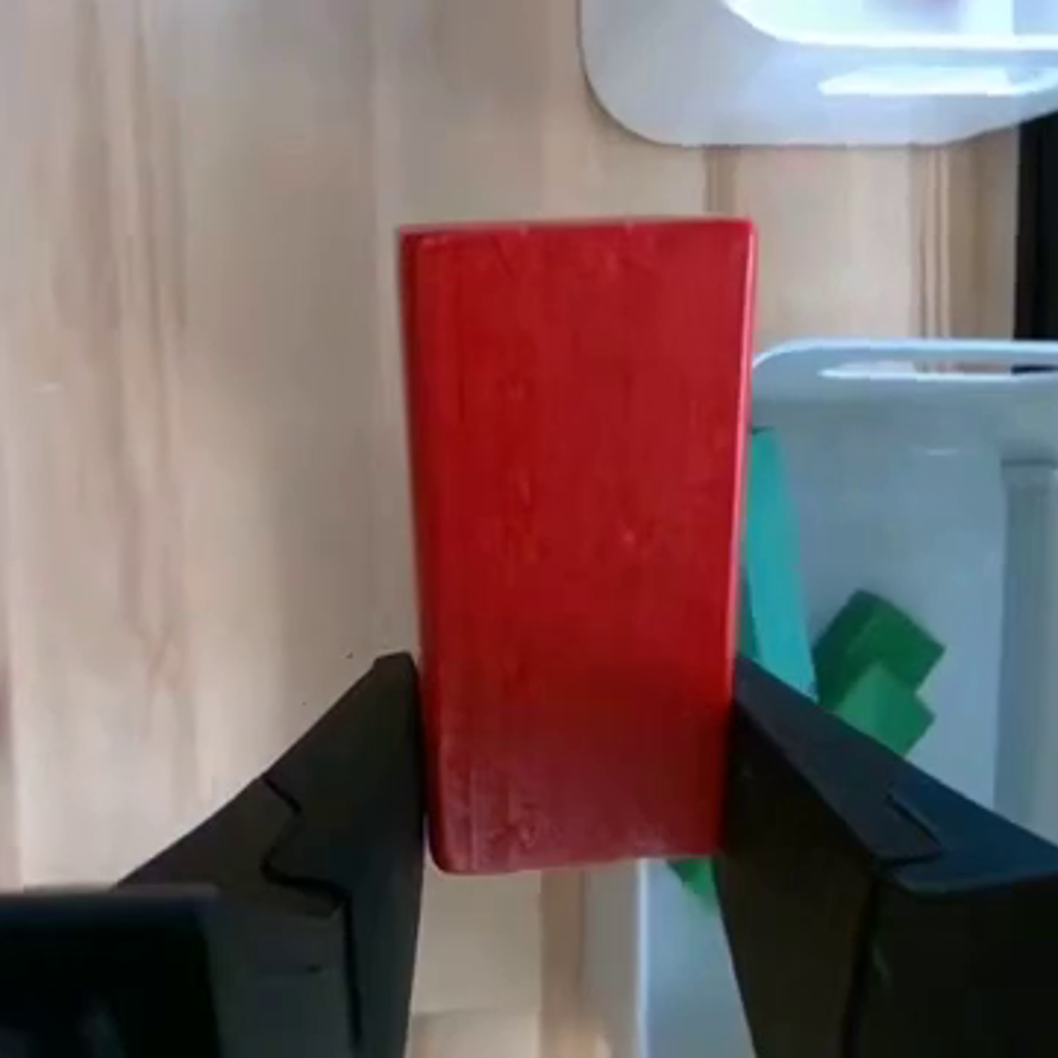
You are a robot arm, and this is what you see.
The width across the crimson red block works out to 2.8 cm.
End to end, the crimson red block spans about 5.7 cm.
